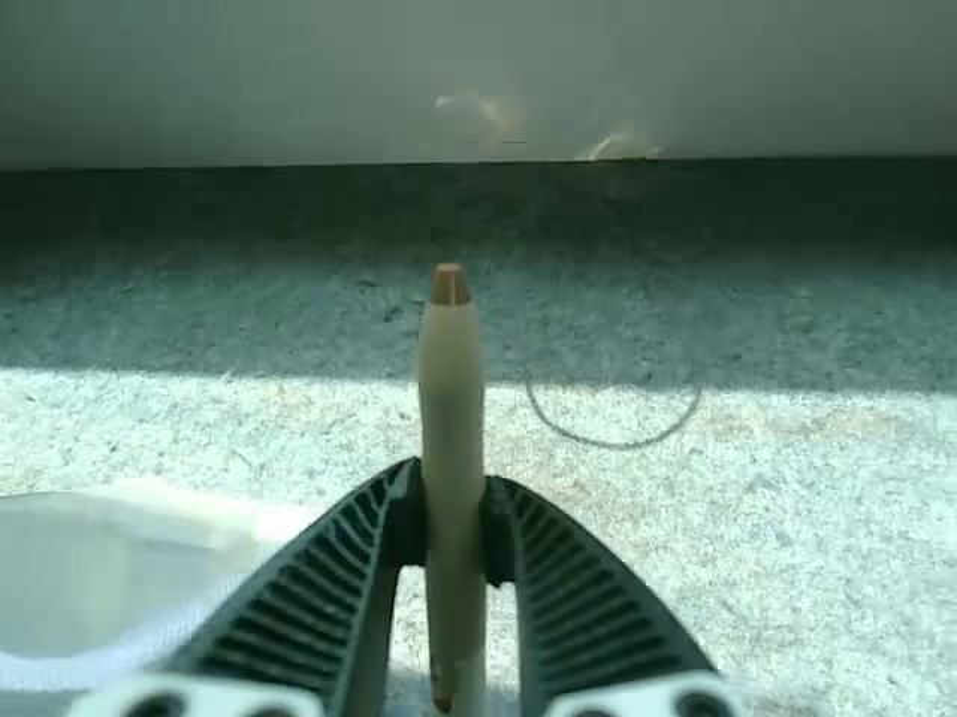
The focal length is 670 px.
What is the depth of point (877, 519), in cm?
28.6
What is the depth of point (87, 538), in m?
0.320
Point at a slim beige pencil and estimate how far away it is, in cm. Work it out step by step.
Location: (450, 390)
Opposite edges: (425, 490), (483, 489)
Span in the image = sqrt((483 - 425)**2 + (490 - 489)**2) = 58 px
Physical span ~ 1.0 cm
Distance = focal length * physical span / span in the image = 670 * 1.0 / 58 = 11.6 cm
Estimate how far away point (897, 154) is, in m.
0.422
